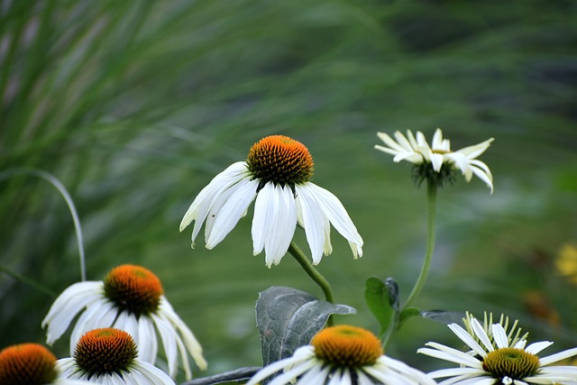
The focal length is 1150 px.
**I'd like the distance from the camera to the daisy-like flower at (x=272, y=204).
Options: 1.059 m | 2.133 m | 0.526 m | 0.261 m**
0.526 m

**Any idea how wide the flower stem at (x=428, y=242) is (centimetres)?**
0.4 cm.

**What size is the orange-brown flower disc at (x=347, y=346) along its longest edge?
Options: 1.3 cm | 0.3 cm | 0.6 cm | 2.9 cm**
2.9 cm

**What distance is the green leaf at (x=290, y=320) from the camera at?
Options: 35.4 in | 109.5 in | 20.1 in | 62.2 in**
20.1 in

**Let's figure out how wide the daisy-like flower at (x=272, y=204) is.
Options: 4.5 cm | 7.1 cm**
7.1 cm

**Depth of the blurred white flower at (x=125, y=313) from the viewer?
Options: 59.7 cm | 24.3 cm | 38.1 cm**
59.7 cm

